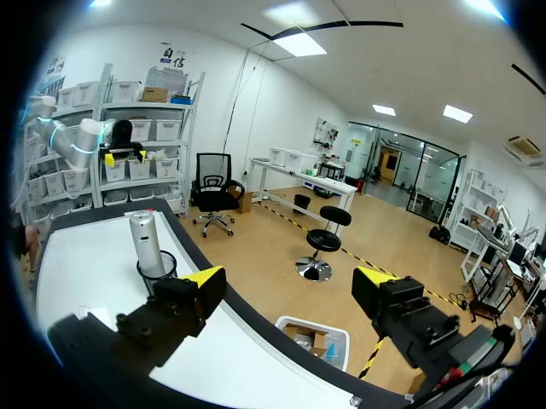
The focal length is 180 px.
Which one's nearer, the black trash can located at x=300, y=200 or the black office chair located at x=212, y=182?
The black office chair.

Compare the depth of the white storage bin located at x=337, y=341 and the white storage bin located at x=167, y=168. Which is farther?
The white storage bin located at x=167, y=168.

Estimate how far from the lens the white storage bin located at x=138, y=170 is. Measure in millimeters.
1433 millimetres.

